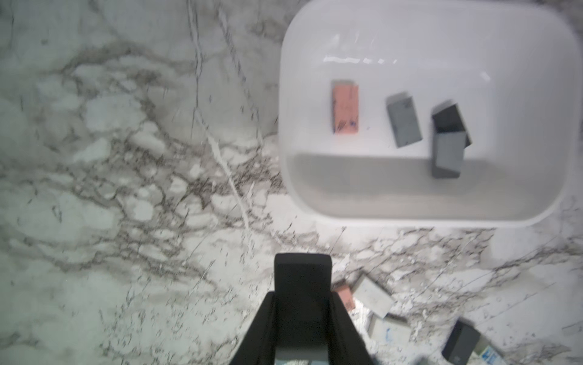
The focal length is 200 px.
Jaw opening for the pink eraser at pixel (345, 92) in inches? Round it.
approx. 1 inch
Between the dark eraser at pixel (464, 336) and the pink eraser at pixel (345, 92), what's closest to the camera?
the pink eraser
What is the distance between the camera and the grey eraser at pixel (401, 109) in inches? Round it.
approx. 8 inches
